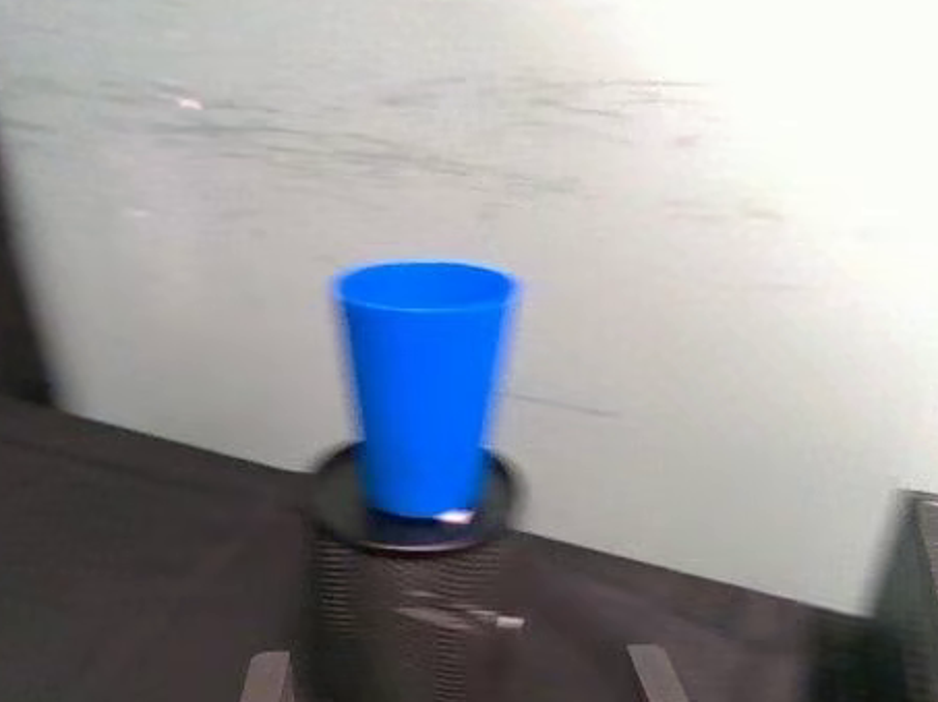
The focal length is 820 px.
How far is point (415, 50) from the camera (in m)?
0.65
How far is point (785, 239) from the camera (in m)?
0.58
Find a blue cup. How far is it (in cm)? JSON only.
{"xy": [425, 324], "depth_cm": 25.6}
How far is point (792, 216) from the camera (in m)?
0.57
